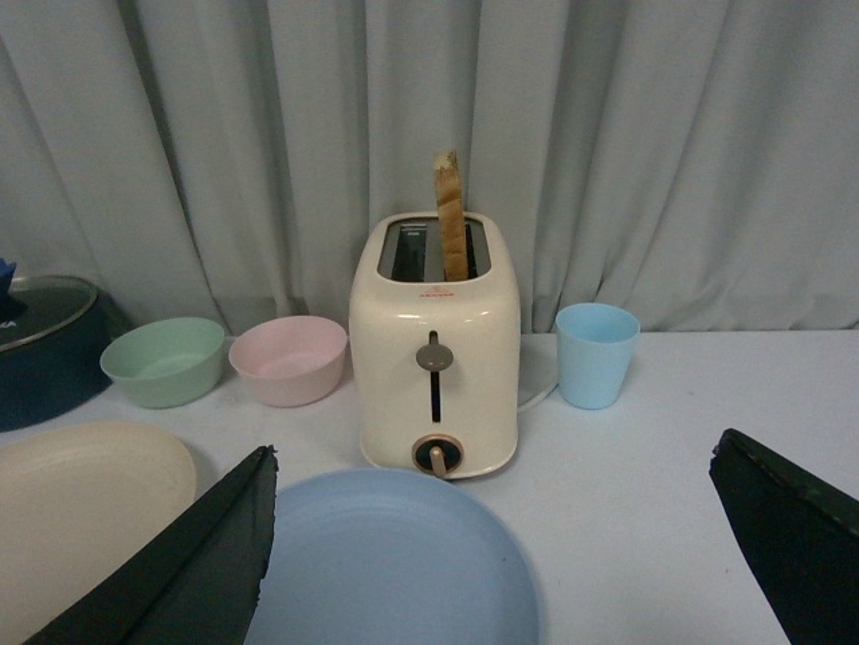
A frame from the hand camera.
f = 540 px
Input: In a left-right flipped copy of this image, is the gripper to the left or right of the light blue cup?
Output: Right
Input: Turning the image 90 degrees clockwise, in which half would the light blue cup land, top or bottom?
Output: Bottom
